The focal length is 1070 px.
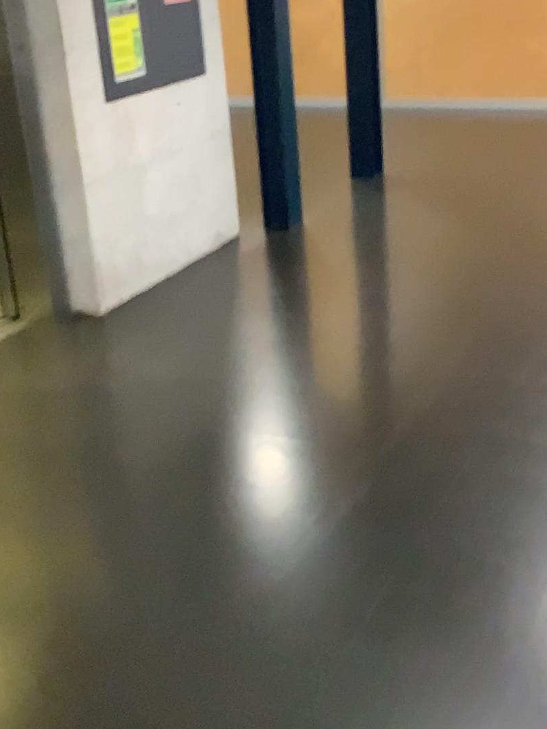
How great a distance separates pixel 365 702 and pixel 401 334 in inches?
78.3

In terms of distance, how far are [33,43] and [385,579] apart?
8.33 ft

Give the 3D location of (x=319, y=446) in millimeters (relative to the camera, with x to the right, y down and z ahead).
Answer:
(139, 244, 3227)

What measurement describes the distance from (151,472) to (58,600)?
63cm

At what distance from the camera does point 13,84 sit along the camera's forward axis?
160 inches

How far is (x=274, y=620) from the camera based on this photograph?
2456mm

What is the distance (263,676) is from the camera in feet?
7.48

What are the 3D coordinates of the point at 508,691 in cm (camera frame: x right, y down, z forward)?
(47, 65, 217)

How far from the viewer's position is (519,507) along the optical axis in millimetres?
2816

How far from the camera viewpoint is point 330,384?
3628mm

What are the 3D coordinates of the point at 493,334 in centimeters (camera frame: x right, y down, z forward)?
(81, -11, 392)

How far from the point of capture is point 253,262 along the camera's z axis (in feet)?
16.1

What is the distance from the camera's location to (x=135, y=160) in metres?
4.54

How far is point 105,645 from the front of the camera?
2419 millimetres

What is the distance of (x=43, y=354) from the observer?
13.5ft
